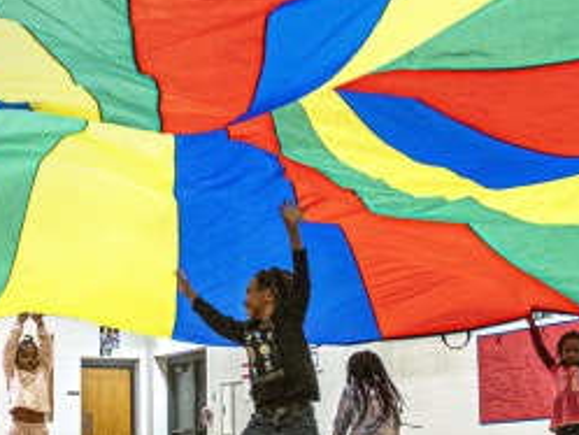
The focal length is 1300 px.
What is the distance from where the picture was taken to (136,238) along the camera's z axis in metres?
5.88

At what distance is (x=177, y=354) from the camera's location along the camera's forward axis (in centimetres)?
1897

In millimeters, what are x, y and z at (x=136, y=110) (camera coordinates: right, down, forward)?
(-462, -322, 3984)

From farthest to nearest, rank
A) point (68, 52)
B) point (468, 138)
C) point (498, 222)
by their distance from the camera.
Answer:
point (498, 222) → point (468, 138) → point (68, 52)

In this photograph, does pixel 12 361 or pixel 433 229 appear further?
pixel 12 361

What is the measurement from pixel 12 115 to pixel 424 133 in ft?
4.71

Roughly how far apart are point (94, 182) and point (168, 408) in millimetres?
14357

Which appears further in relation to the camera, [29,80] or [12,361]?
[12,361]

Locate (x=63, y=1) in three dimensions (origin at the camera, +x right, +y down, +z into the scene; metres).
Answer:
(-0.55, -0.53, 3.24)

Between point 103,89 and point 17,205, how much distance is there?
5.92 feet

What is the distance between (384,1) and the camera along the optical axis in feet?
11.2

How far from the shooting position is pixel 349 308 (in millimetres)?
6725

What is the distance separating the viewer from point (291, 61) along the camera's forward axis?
142 inches

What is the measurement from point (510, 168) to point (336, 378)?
35.3 feet

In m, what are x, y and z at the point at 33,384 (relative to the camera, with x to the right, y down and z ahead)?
(-1.54, 1.01, 7.91)

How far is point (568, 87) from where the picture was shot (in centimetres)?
418

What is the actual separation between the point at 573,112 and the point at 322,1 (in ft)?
4.46

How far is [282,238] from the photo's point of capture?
6.01 metres

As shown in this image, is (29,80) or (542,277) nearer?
(29,80)

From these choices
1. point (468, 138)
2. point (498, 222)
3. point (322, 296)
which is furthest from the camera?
point (322, 296)

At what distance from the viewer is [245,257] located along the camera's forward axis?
20.2 feet

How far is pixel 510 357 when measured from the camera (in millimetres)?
12667

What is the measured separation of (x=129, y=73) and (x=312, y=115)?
1.06m
